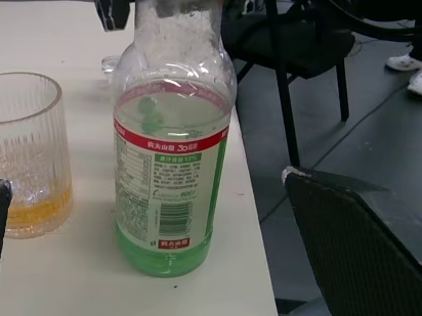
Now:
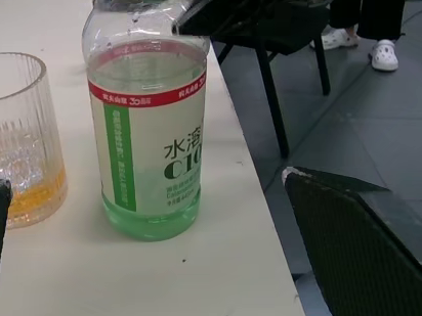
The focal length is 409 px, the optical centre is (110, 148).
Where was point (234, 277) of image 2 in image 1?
[222, 308]
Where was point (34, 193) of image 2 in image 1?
[40, 208]
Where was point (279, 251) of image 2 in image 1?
[268, 286]
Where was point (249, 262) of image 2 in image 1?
[238, 294]
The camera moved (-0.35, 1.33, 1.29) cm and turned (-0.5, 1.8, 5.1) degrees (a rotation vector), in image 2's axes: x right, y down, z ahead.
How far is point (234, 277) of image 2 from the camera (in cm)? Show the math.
In image 1: (222, 308)
Lens distortion: small
Without the rotation = (222, 308) rotated by (0.5, -1.8, -5.1) degrees = (221, 293)
Parallax in y = 293 − 277 = 16 px
Pixels from centre = 293 − 148 = 145 px
Depth = (focal length × move down − pixels from centre × move ahead) / parallax = (409 × 1.33 − 145 × 1.29) / 16 = (543.97 − 187.05) / 16 = 356.92 / 16 = 22.3 cm
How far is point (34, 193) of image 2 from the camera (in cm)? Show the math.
In image 1: (40, 208)
Lens distortion: small
Without the rotation = (40, 208) rotated by (0.5, -1.8, -5.1) degrees = (32, 211)
Parallax in y = 211 − 193 = 18 px
Pixels from centre = 211 − 148 = 63 px
Depth = (focal length × move down − pixels from centre × move ahead) / parallax = (409 × 1.33 − 63 × 1.29) / 18 = (543.97 − 81.27) / 18 = 462.7 / 18 = 25.7 cm
